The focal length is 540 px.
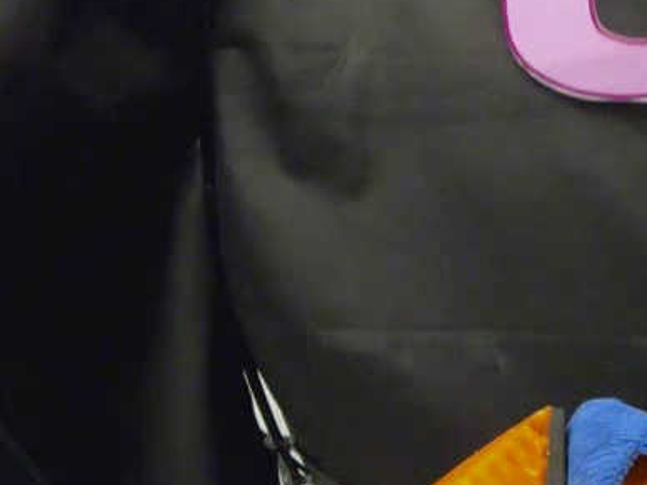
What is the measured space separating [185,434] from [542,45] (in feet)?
2.12

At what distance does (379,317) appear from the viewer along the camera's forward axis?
620 mm

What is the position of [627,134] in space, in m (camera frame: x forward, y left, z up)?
(0.440, -0.289, 0.118)

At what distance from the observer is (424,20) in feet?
1.64

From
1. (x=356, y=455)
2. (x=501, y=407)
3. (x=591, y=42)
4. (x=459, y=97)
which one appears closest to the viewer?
(x=591, y=42)

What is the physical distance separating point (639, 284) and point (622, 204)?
103 millimetres

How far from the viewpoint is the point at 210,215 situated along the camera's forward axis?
0.66 m

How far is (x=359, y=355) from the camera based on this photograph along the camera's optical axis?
65.0 centimetres

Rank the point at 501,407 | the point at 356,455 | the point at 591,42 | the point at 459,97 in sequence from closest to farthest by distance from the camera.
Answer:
the point at 591,42 → the point at 459,97 → the point at 501,407 → the point at 356,455

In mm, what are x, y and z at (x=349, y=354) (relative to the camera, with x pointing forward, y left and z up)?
(655, -24, -154)

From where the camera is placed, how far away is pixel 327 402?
27.95 inches

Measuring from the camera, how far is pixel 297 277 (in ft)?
2.12

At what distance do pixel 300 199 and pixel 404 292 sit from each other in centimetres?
16.6

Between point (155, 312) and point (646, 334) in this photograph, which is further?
point (155, 312)

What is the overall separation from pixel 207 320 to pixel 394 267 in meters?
0.25

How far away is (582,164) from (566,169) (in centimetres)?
1.8

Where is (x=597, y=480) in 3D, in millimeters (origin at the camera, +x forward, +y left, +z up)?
(88, -48, -57)

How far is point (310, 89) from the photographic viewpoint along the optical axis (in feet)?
1.89

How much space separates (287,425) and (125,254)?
386 millimetres

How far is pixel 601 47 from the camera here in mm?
424

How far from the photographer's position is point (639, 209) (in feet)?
1.50

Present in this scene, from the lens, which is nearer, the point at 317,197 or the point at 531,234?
the point at 531,234
